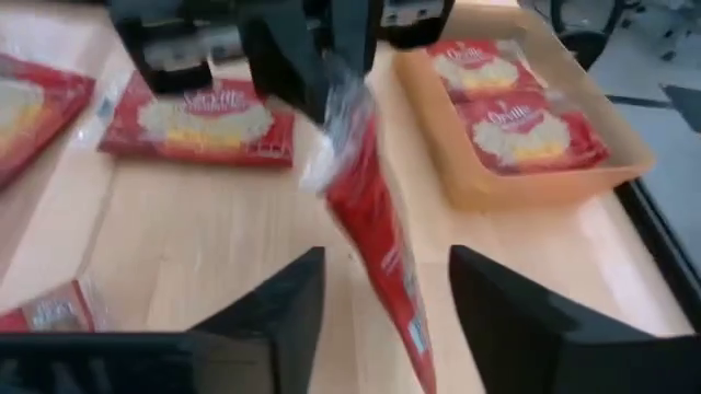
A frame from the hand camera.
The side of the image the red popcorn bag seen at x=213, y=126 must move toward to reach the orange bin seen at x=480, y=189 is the right.
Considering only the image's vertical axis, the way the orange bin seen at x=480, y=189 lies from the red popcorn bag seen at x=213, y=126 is down.
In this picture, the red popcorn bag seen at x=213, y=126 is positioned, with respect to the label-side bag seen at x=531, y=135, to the left.
